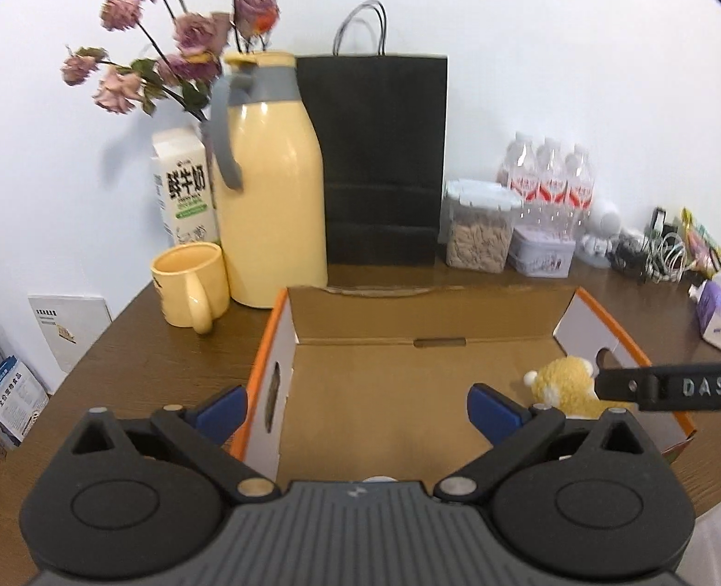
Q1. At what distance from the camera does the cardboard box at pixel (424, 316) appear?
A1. 360 mm

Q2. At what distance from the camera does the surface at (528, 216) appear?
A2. 568 mm

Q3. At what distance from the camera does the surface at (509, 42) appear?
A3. 460 mm

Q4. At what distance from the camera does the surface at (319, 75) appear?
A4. 433 mm

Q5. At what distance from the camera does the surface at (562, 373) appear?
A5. 257 mm

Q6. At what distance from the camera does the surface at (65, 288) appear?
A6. 747 mm

